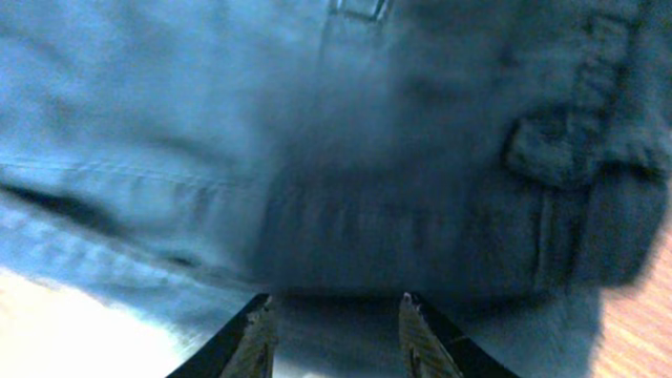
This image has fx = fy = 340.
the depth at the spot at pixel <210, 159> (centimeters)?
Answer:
It's about 11.0 cm away.
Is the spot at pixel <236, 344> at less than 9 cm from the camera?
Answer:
Yes
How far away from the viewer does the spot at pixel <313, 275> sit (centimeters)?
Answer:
It's about 10.8 cm away.
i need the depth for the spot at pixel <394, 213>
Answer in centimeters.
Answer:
Looks like 10.7 cm.
